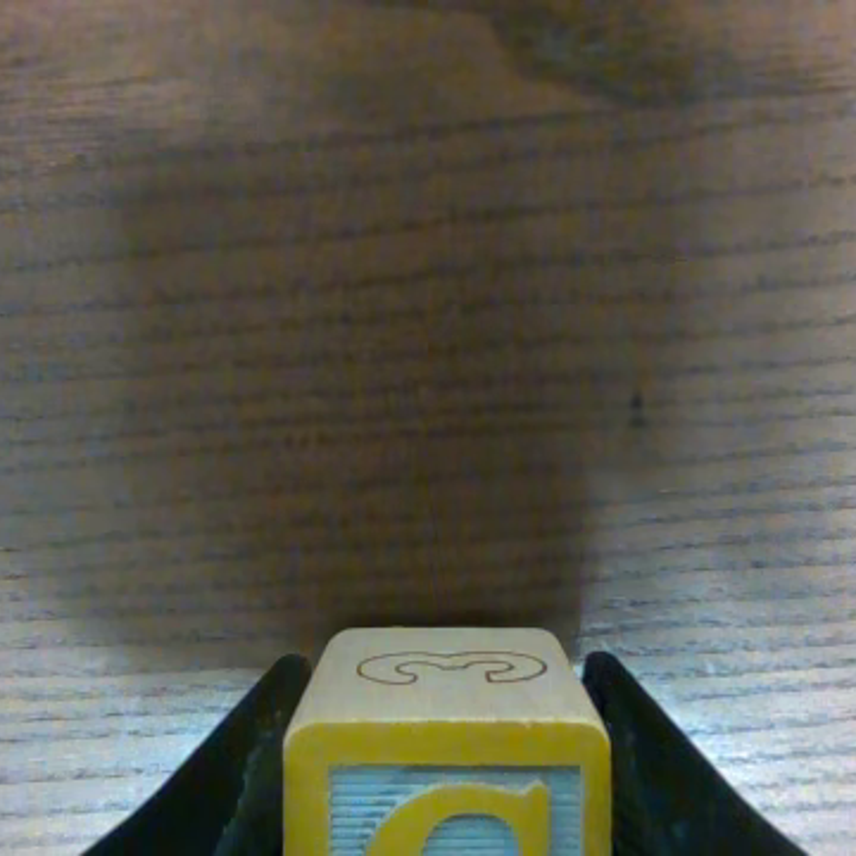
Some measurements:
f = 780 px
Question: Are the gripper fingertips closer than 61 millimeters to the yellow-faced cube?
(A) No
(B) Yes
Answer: B

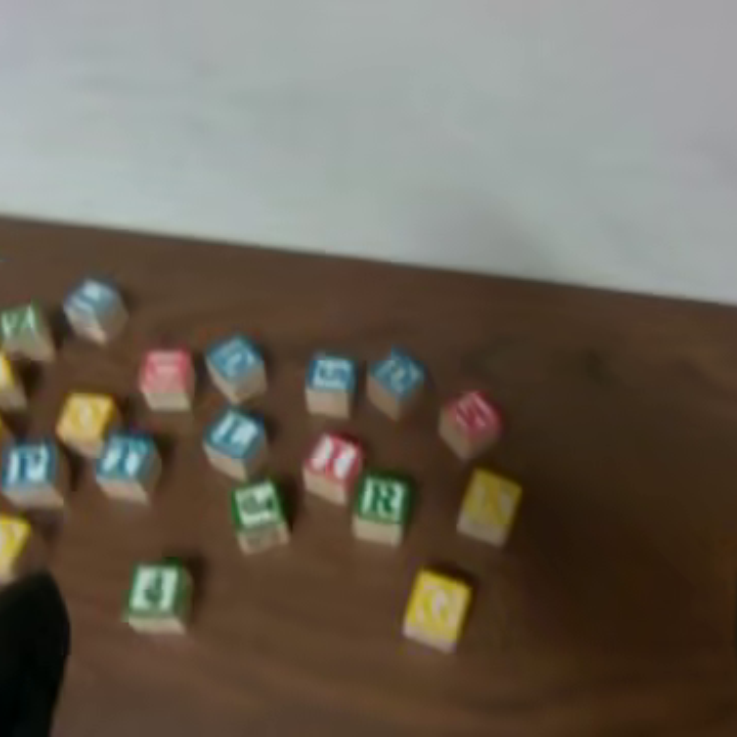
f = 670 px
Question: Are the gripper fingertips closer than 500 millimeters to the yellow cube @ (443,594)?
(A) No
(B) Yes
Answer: B

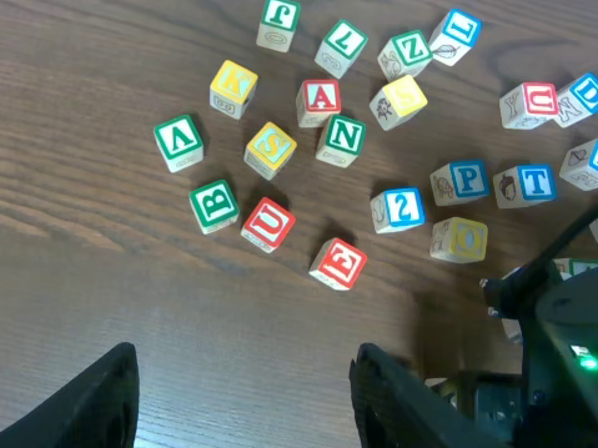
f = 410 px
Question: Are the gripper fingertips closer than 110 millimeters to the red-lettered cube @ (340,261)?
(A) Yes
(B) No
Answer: B

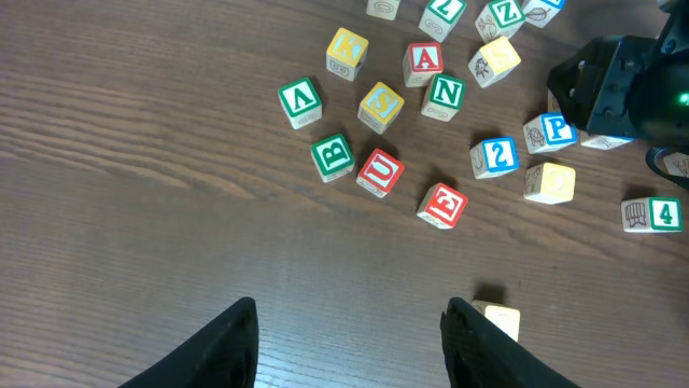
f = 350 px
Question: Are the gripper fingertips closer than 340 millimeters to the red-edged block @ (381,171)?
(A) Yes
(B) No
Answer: A

